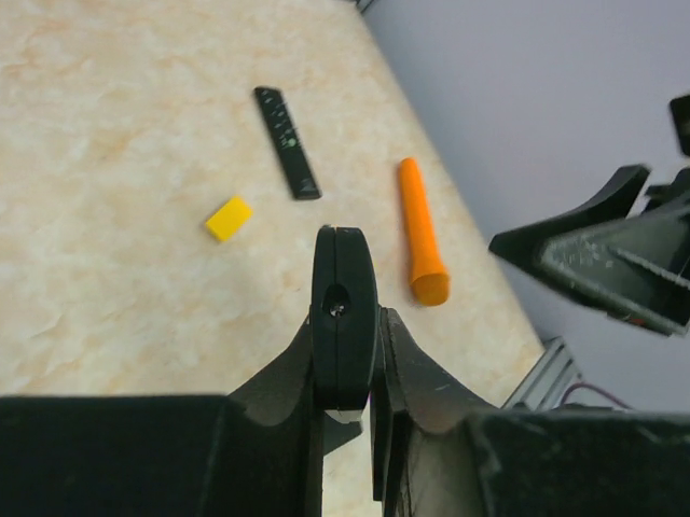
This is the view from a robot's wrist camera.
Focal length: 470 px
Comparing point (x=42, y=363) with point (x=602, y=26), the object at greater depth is point (x=602, y=26).
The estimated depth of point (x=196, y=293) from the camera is 42.1 centimeters.
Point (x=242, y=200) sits 49.6 centimeters from the camera.
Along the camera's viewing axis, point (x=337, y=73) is 71.4 centimeters out.
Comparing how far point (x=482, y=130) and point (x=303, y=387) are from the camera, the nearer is point (x=303, y=387).
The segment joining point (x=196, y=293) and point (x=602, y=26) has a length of 66.5 centimeters.
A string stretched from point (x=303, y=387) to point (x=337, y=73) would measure 69.5 centimeters.
